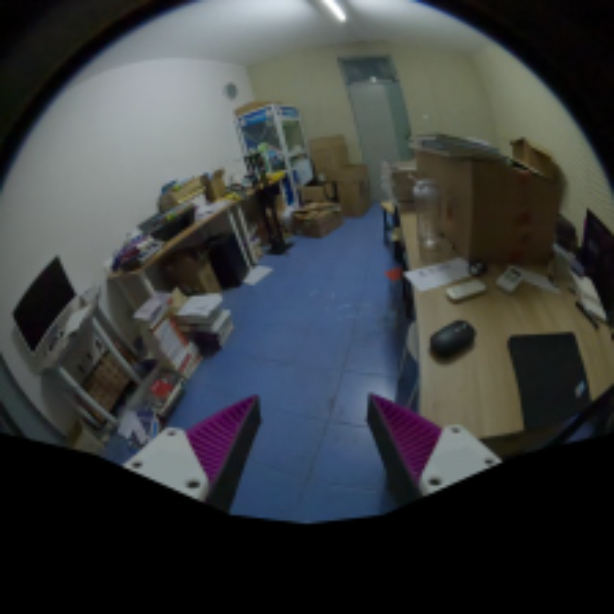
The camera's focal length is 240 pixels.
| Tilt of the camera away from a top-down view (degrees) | 53 |
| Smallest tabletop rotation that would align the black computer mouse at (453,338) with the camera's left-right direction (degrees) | 17 |
